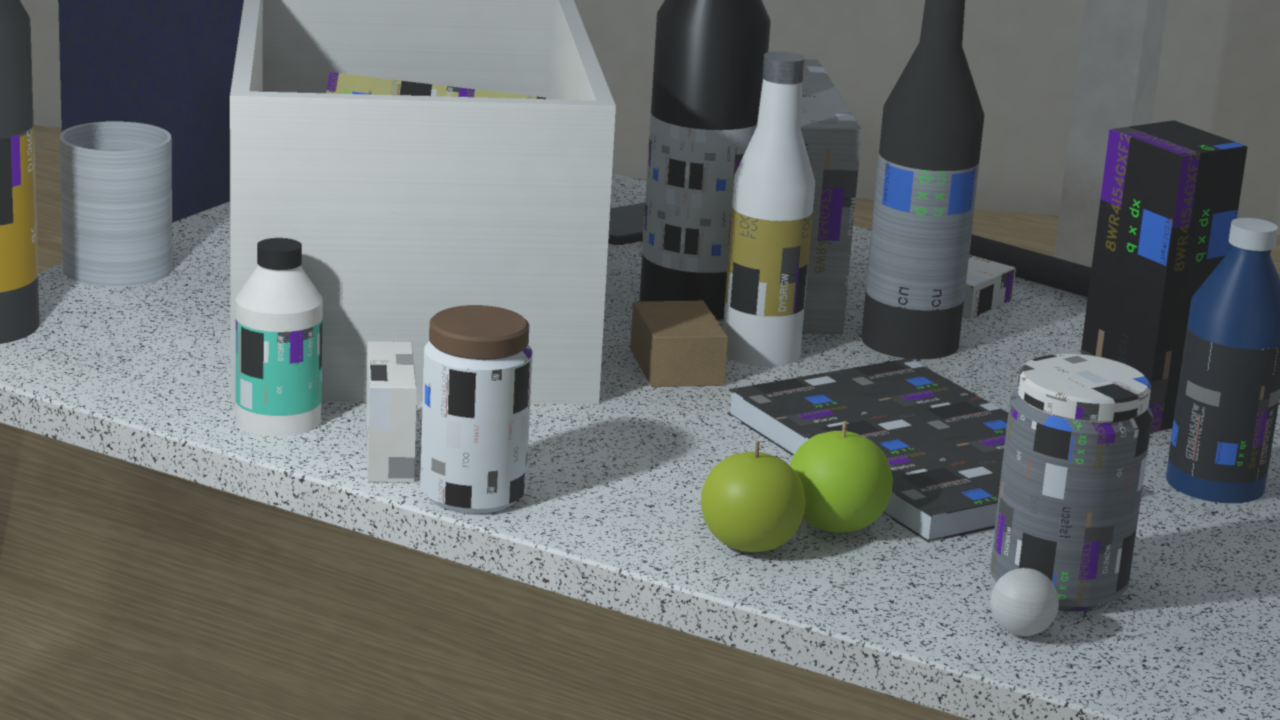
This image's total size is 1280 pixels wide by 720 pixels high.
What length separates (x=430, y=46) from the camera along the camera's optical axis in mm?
2043

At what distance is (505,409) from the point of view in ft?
5.128

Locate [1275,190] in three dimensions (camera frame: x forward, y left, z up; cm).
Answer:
(467.1, -119.5, 31.9)

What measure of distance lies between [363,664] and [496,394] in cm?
140.4

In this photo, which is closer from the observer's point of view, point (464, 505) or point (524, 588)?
point (464, 505)

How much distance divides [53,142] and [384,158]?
326.8cm

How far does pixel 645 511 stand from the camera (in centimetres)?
160.7

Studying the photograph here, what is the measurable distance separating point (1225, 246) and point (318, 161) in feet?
2.100

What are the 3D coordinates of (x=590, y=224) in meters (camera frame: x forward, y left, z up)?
(1.726, 0.034, 0.094)

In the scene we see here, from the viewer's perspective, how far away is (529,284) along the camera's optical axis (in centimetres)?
173.7

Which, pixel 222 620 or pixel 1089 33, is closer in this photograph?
pixel 222 620

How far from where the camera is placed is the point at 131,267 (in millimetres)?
1945

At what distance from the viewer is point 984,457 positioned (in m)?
1.675

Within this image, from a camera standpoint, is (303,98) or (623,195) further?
(623,195)

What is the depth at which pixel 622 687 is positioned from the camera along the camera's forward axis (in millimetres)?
2884

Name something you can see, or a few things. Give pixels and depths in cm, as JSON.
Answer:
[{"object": "book", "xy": [913, 432], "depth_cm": 170.9}, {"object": "bottle", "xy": [1230, 374], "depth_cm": 164.2}]

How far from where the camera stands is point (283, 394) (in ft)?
5.501

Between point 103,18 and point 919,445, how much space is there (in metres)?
1.880
